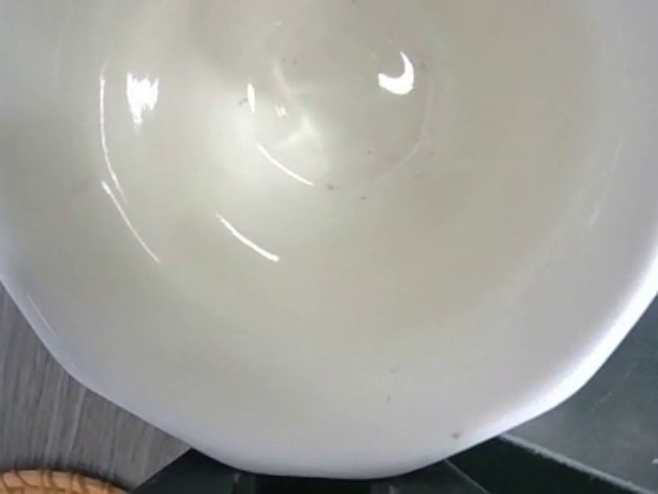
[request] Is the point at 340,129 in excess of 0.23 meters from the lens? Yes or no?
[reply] no
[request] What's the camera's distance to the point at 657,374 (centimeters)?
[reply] 20.0 centimeters
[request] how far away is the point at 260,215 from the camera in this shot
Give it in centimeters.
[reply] 10.6 centimeters
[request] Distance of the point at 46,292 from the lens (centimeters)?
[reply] 8.8 centimeters
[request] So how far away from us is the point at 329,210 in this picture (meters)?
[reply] 0.107 meters
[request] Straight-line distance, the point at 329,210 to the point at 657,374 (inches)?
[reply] 5.4 inches
